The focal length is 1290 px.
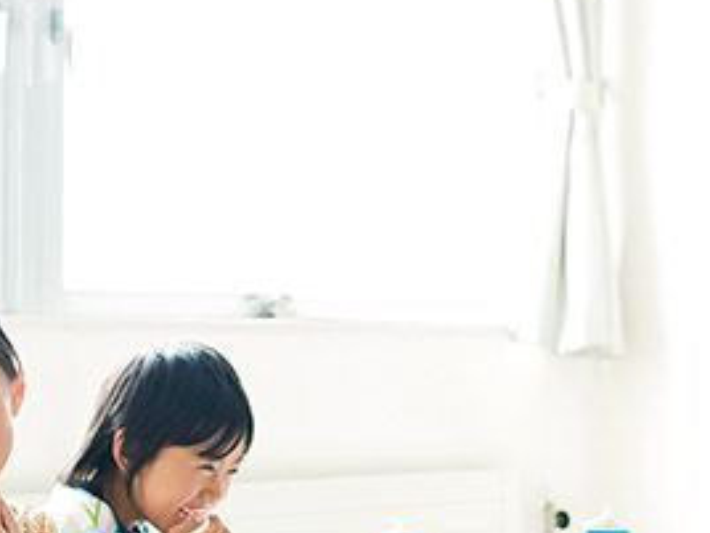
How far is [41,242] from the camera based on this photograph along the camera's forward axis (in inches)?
115

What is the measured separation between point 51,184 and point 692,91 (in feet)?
5.26

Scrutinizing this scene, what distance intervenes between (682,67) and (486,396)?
1.01m

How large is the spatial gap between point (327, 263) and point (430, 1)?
780mm

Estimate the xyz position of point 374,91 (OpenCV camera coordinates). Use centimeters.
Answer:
(6, -46, 347)

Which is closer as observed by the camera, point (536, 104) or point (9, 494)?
point (9, 494)

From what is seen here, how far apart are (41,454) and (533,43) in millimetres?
1745

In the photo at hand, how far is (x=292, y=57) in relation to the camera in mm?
3339

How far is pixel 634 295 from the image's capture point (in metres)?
3.55

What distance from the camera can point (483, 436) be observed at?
3.43 m

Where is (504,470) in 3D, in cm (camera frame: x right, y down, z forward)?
(39, 54, 336)

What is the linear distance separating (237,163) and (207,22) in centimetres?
34

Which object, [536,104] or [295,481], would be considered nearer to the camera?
[295,481]

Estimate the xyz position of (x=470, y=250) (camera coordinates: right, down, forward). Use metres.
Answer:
(0.32, -0.04, 3.61)

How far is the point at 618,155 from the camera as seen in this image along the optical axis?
3.61m

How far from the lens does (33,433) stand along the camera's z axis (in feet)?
9.20

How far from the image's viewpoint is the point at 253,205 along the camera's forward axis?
329 cm

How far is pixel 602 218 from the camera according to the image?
3468 mm

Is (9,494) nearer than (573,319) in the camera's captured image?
Yes

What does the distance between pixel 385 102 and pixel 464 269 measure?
508 millimetres

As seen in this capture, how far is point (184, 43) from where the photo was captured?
318 centimetres
